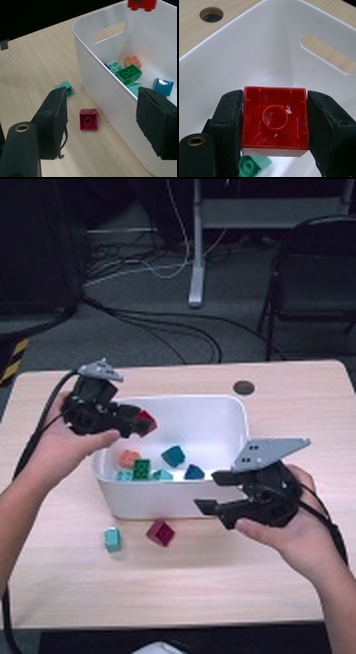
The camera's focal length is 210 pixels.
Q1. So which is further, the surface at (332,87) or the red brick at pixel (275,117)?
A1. I'd go with the surface at (332,87).

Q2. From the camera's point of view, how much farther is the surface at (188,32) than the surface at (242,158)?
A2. Something like 137mm.

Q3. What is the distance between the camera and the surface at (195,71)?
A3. Approximately 214mm.

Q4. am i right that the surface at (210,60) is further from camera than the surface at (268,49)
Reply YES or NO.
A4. NO

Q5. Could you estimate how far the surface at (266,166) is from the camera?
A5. Looks like 257mm.

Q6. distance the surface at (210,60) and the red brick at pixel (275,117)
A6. roughly 149mm

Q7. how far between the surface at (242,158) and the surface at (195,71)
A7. Approximately 127mm.

